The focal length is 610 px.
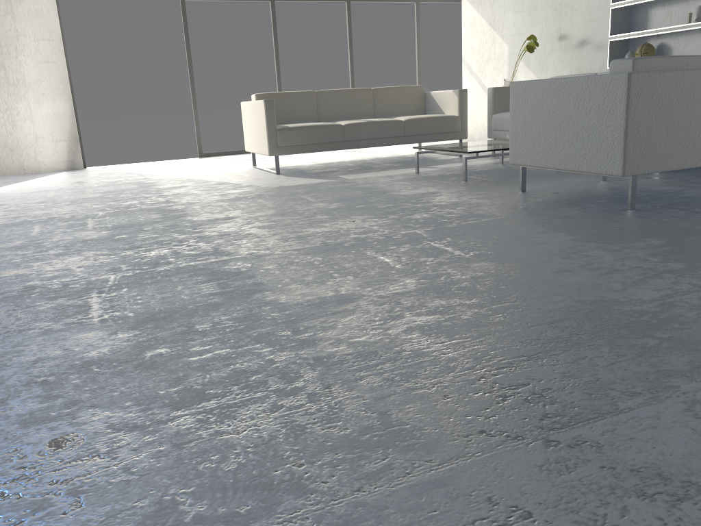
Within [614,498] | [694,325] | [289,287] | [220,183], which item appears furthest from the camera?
[220,183]

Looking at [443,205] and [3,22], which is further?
[3,22]

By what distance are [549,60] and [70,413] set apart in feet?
18.5

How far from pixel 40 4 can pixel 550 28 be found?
4.98 metres

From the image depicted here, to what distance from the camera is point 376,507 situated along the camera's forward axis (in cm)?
83

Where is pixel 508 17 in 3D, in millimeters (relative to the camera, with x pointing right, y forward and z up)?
(1616, 6191, 2503)

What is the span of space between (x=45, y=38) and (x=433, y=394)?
644 centimetres

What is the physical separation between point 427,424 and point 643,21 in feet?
16.7

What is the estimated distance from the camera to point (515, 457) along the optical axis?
0.93 meters

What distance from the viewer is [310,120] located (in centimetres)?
554

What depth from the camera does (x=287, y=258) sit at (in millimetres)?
2213

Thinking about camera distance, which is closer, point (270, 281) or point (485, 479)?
point (485, 479)

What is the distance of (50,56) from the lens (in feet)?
20.2

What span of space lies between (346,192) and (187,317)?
2234mm

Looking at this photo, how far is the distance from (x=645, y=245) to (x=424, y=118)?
11.3 ft

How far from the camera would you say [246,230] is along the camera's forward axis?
2761mm

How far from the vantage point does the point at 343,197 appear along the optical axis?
355 centimetres

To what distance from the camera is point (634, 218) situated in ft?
8.33

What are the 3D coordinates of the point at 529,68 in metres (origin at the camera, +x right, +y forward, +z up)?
(1.78, 6.02, 1.93)

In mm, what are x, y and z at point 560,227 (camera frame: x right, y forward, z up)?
(853, 2468, 146)

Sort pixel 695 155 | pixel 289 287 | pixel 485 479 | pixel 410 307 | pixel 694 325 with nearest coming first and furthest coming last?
pixel 485 479
pixel 694 325
pixel 410 307
pixel 289 287
pixel 695 155

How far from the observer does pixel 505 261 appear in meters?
2.01

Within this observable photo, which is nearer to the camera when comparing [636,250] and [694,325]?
[694,325]
